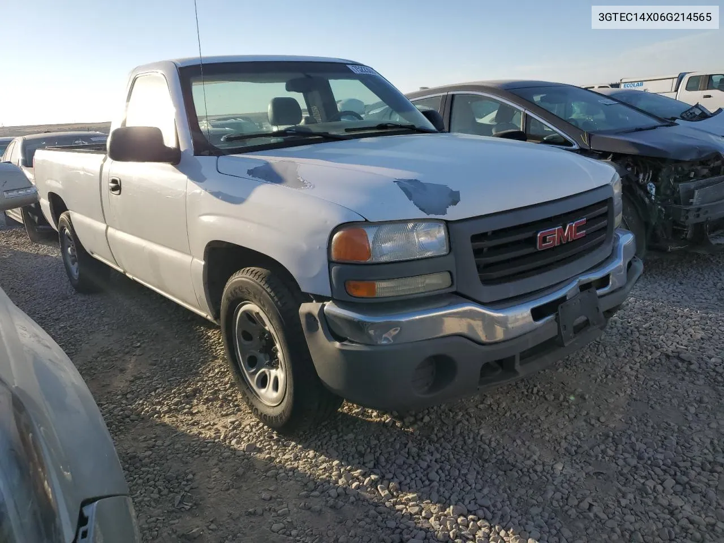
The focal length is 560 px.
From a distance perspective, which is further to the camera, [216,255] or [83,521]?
[216,255]

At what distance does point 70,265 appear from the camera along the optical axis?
557 cm

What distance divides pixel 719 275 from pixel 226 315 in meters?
4.23

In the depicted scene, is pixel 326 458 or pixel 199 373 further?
pixel 199 373

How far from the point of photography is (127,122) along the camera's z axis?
3934 mm

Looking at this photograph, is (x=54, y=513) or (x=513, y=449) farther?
(x=513, y=449)

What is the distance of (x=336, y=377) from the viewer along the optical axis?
2.31m

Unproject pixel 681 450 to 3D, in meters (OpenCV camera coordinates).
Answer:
(1.47, 0.82, 2.59)

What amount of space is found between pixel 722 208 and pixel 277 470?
4.27 metres

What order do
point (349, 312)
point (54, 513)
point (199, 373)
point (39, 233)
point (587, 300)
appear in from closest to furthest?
point (54, 513) < point (349, 312) < point (587, 300) < point (199, 373) < point (39, 233)

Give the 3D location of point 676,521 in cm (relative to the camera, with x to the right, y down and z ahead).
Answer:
(122, 97, 218)

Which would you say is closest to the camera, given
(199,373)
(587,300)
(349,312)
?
(349,312)

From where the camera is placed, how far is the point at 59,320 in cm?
480

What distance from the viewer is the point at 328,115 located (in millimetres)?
3646

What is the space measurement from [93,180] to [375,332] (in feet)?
10.2

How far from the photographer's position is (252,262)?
2820 mm

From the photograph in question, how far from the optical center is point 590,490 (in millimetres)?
2377

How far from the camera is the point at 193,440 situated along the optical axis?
291cm

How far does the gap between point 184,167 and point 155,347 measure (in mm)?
1607

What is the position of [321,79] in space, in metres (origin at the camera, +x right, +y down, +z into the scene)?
(-0.27, -1.29, 3.77)

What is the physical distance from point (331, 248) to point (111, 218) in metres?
2.51

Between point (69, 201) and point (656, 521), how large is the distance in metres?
4.87

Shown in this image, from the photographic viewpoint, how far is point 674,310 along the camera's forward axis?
4.12 metres
